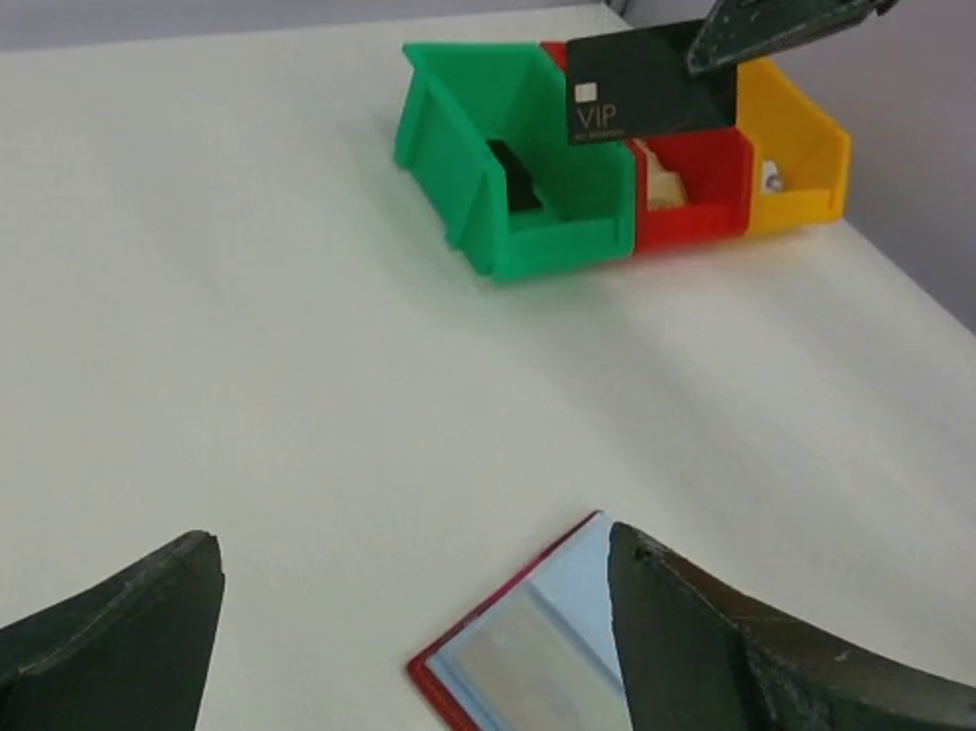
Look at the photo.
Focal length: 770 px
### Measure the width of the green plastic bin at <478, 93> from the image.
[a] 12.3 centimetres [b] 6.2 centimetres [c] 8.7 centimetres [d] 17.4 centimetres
[d] 17.4 centimetres

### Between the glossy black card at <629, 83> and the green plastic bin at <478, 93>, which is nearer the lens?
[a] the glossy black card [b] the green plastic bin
[a] the glossy black card

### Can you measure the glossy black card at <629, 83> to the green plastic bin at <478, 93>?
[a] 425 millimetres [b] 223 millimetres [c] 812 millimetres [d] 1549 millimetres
[b] 223 millimetres

